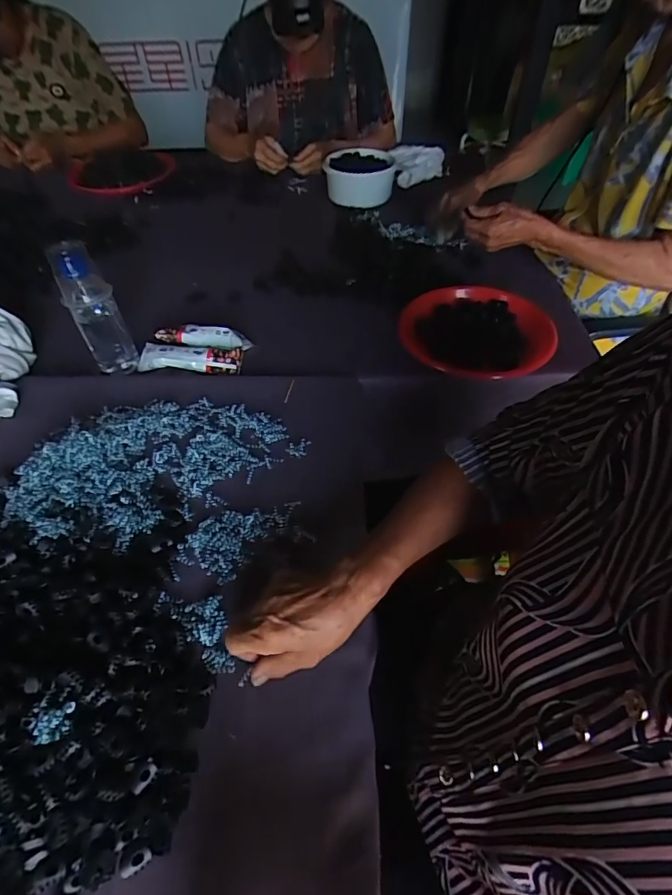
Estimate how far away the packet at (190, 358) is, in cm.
67.8
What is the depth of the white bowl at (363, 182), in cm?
100.6
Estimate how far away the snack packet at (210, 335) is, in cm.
70.4
